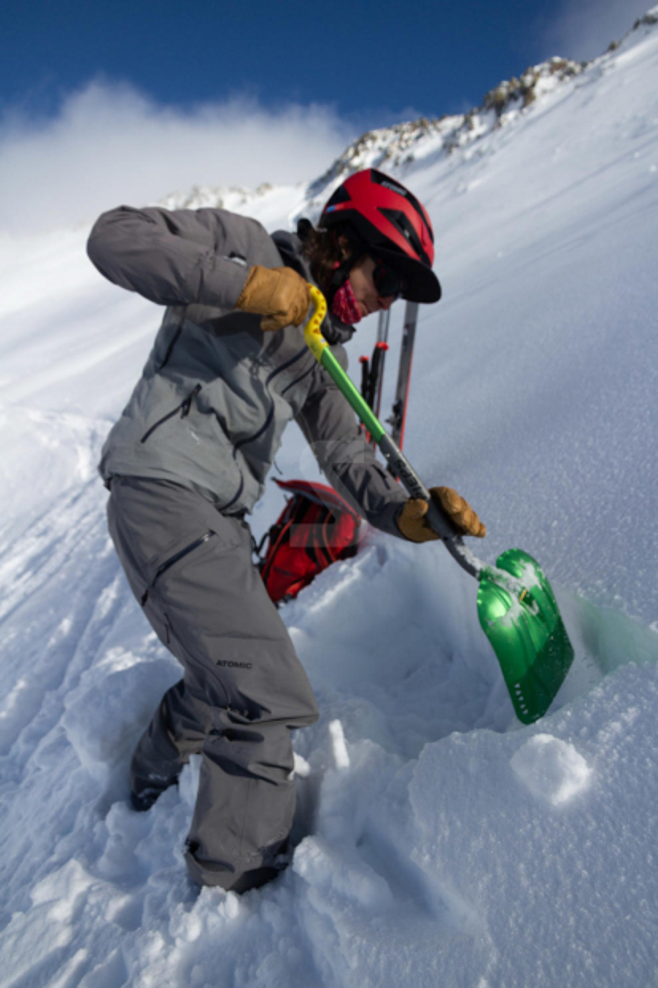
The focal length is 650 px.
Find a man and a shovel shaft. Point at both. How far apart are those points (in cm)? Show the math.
Man: pixel (223, 474), depth ≈ 120.9 cm
Shovel shaft: pixel (387, 441), depth ≈ 138.9 cm
Offset across the image ≈ 33.0 cm
Depth offset = 138.9 - 120.9 = 18.0 cm
Distance = √(offset across the image² + depth offset²) = √(33.0² + 18.0²) = 37.6 cm
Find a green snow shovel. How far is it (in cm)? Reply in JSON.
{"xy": [501, 584], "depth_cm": 123.8}
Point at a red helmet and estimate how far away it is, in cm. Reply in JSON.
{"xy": [388, 228], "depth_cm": 129.4}
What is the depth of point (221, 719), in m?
1.106
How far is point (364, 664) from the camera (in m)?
1.602
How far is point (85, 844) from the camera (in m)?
1.304
